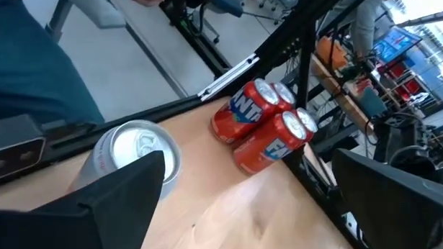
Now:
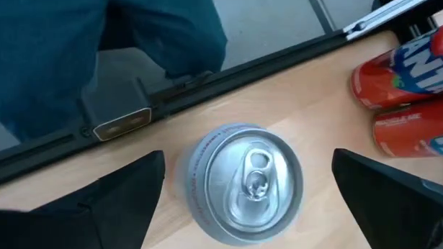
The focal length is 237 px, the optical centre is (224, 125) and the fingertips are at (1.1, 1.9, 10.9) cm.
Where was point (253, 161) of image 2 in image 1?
[142, 140]
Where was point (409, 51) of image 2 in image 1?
[236, 98]
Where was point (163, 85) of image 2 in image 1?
[55, 124]
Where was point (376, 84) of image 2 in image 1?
[226, 123]
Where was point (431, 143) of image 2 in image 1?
[265, 152]
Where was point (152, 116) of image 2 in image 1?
[42, 154]
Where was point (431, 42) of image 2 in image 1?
[244, 91]
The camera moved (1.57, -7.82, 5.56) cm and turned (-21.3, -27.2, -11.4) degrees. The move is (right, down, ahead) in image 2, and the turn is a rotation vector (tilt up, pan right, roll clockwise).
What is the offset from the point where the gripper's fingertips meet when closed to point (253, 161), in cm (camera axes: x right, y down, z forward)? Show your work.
Match in image 1: (142, 140)
Lens distortion: small
With the camera's turn undone = (142, 140) rotated by (21.3, 27.2, 11.4) degrees = (265, 44)
Parallax in y = 44 - 161 = -117 px
Pixels from centre = 44 - 125 = -81 px
Depth = (focal length * move down - pixels from centre * move ahead) / parallax = (237 * (-7.82) - (-81) * 5.56) / (-117) = (-1853.34 - (-450.36)) / (-117) = -1402.98 / (-117) = 12.0 cm
Right of the camera = (x - centre x) * depth / focal length = (253 - 224) * 12.0 / 237 = 1.5 cm
Down from the camera = (y - centre y) * depth / focal length = (161 - 125) * 12.0 / 237 = 1.8 cm
From the fingertips = (right, down, depth) - fingertips = (1.5, 1.8, 12.0) - (1.1, 1.9, 10.9) = (0.4, -0.1, 1.1) cm
Would the fingertips close on that exact spot? maybe
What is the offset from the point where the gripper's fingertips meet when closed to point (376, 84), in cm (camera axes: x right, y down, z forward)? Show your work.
Match in image 1: (226, 123)
Lens distortion: small
With the camera's turn undone = (226, 123) rotated by (21.3, 27.2, 11.4) degrees = (365, 36)
Parallax in y = 36 - 84 = -48 px
Pixels from centre = 36 - 125 = -89 px
Depth = (focal length * move down - pixels from centre * move ahead) / parallax = (237 * (-7.82) - (-89) * 5.56) / (-48) = (-1853.34 - (-494.84)) / (-48) = -1358.5 / (-48) = 28.3 cm
Right of the camera: about 18.4 cm
Down from the camera: about -4.9 cm
From the fingertips = (right, down, depth) - fingertips = (18.4, -4.9, 28.3) - (1.1, 1.9, 10.9) = (17.3, -6.8, 17.4) cm
Would the fingertips close on that exact spot? no
